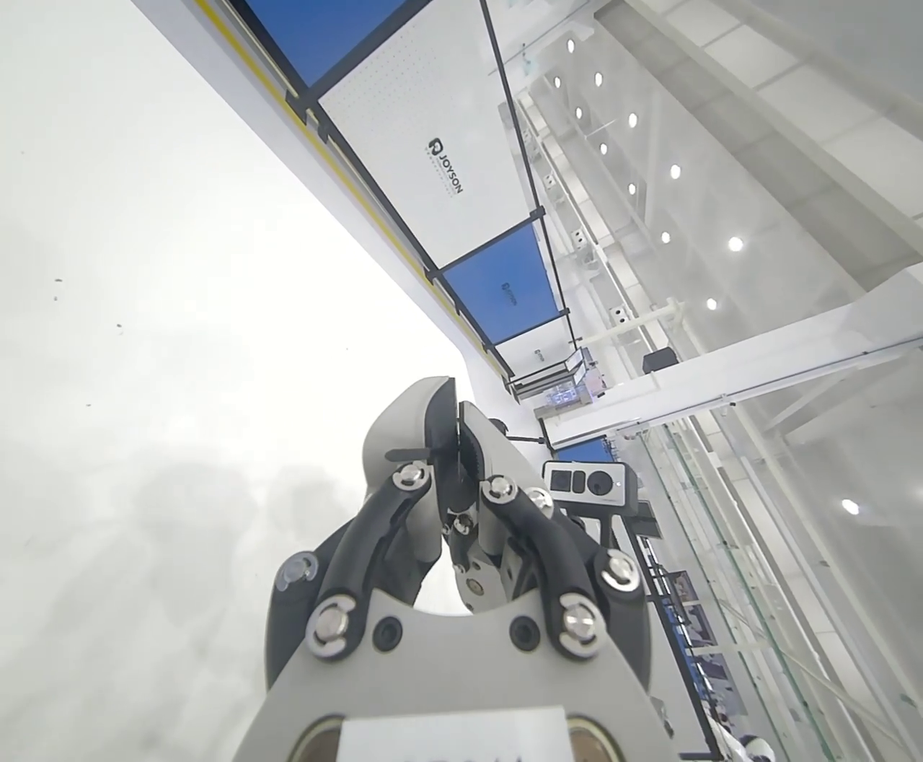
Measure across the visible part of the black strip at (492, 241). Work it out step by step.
Physical span ≈ 87.0 cm
Edges: (443, 273), (543, 209)
Apparent span = √((543 - 443)² + (273 - 209)²) = 119 px
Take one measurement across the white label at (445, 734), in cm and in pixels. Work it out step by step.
Physical span ≈ 3.4 cm
Edges: (341, 734), (567, 734)
Apparent span = 567 - 341 = 226 px
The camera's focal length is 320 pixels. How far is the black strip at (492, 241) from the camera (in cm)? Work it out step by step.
Distance from the camera = focal length × physical span / apparent span = 320 × 87.0 / 119 = 233.9 cm
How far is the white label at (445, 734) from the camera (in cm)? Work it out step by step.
Distance from the camera = focal length × physical span / apparent span = 320 × 3.4 / 226 = 4.8 cm
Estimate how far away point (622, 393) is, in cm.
357.1
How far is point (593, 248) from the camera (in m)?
4.792
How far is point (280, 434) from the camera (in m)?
0.249
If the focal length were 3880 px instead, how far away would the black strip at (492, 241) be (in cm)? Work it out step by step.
Distance from the camera = focal length × physical span / apparent span = 3880 × 87.0 / 119 = 2836.6 cm
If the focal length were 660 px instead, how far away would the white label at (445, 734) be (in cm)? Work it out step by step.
Distance from the camera = focal length × physical span / apparent span = 660 × 3.4 / 226 = 9.9 cm
